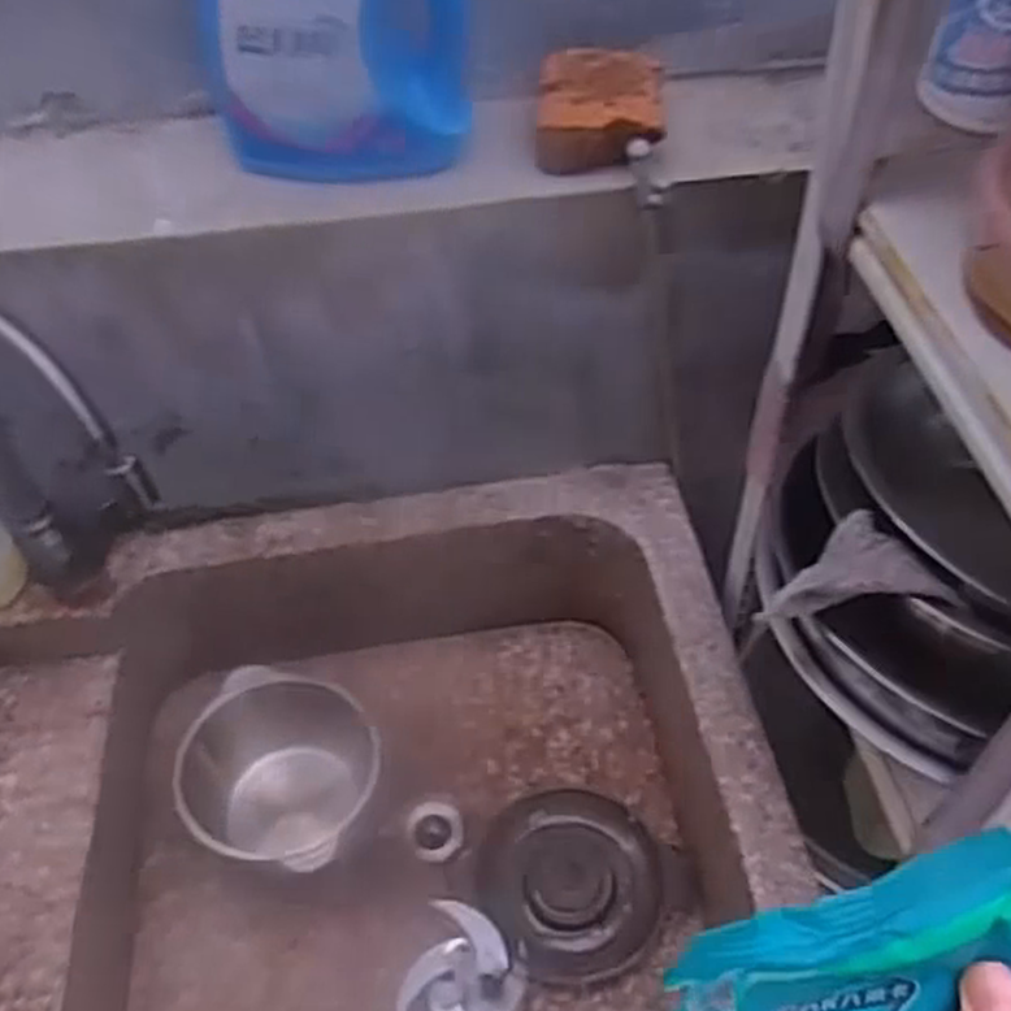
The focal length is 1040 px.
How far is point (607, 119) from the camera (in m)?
0.750
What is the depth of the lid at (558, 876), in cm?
90.5
